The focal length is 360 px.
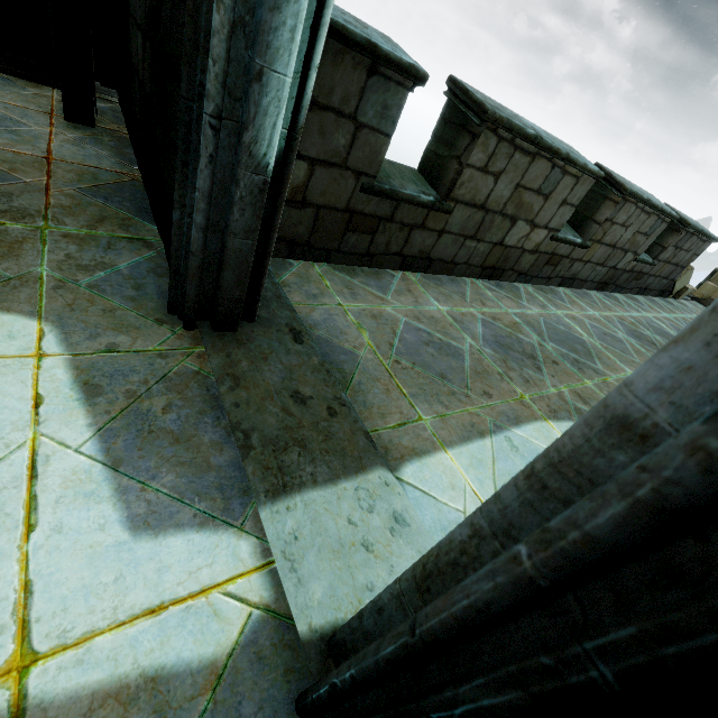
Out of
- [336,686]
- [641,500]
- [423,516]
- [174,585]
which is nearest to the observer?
[641,500]

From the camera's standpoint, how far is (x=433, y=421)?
7.54 ft

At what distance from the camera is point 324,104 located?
8.14ft

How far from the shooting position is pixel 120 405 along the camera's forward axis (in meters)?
1.59

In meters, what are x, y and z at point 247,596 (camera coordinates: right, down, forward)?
(-0.39, 0.82, 1.24)

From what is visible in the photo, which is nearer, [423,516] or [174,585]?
[174,585]

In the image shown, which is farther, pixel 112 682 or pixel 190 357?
pixel 190 357

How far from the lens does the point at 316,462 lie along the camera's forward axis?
168 cm

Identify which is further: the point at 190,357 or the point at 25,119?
the point at 25,119

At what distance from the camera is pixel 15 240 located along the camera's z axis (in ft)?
6.93

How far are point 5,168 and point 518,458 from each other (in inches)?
164

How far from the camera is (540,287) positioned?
5648 millimetres

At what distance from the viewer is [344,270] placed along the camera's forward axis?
3.47m

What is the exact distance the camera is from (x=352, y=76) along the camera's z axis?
8.02 ft

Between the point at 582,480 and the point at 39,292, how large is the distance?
8.17 feet

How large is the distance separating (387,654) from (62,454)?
1.37 m

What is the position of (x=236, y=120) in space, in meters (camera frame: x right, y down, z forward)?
(-0.51, -1.00, 1.50)

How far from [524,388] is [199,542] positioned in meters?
2.68

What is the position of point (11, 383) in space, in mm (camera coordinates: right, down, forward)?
(-1439, 100, 1487)

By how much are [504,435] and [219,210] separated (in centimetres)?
220

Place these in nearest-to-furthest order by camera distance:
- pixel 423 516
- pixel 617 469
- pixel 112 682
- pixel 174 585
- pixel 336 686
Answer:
pixel 617 469
pixel 336 686
pixel 112 682
pixel 174 585
pixel 423 516

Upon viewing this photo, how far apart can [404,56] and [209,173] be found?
1.94 meters

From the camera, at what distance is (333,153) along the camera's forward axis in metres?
2.74
